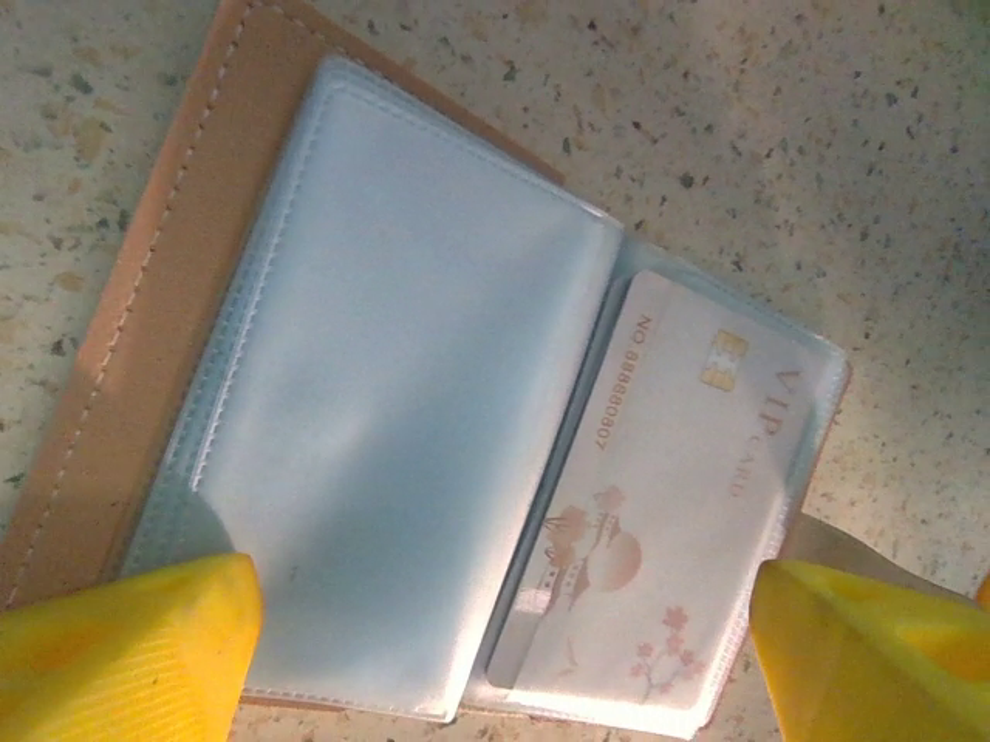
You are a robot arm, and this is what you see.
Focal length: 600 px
### Tell me which of the whitish VIP credit card and the pinkish-tan card holder sits nearer to the lens.
The pinkish-tan card holder.

